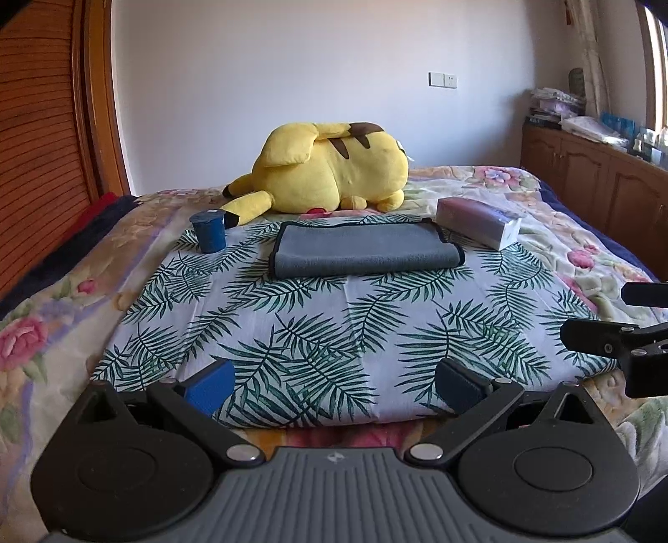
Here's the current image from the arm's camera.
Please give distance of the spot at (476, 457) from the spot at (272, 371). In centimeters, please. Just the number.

26.9

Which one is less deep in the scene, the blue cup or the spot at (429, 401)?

spot at (429, 401)

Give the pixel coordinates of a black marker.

not in view

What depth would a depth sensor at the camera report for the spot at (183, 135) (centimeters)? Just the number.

150.7

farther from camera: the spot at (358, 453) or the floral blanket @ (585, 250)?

floral blanket @ (585, 250)

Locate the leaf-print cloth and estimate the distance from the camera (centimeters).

(334, 334), 34.8 cm

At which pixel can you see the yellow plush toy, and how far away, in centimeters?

(334, 166), 70.6 cm

